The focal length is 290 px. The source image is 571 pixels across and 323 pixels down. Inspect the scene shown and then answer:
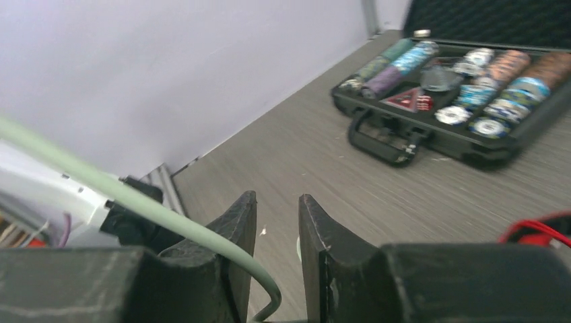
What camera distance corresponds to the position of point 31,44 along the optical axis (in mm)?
540

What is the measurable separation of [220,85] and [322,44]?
32.0 centimetres

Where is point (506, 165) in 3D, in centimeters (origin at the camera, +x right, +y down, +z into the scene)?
(29.6, 0.1, 38.1)

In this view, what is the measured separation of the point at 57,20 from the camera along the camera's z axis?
54.3cm

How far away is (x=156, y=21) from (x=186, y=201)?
39.0 centimetres

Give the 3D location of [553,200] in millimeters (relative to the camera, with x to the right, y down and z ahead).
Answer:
(311, 41, 330)

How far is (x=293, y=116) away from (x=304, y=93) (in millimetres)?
90

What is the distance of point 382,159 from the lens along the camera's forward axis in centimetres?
46.4

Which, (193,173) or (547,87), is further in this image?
(193,173)

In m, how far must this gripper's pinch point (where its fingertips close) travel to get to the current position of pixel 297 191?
0.353

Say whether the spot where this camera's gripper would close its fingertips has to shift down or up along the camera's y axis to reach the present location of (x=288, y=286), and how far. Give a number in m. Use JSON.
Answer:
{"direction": "down", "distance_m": 0.142}

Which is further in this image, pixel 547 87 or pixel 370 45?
pixel 370 45

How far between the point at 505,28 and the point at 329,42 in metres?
0.449

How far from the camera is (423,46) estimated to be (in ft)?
1.808

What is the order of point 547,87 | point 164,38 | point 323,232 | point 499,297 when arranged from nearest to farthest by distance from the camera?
point 499,297, point 323,232, point 547,87, point 164,38

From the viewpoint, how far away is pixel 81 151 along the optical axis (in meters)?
0.658

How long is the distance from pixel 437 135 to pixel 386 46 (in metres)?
0.434

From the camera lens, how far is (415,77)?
0.513 m

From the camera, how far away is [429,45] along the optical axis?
55.0cm

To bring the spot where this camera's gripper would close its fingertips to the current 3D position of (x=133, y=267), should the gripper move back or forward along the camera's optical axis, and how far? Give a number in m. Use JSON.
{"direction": "back", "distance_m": 0.116}

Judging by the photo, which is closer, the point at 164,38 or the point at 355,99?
the point at 355,99

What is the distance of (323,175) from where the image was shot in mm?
503

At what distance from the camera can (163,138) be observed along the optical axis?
736mm

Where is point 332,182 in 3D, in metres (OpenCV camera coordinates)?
(0.085, 0.029, 0.484)

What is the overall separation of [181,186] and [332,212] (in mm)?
371

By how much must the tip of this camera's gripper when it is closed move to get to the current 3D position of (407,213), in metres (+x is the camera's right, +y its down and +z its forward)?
(0.171, 0.047, 0.241)

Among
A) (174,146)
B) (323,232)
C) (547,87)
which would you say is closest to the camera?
(323,232)
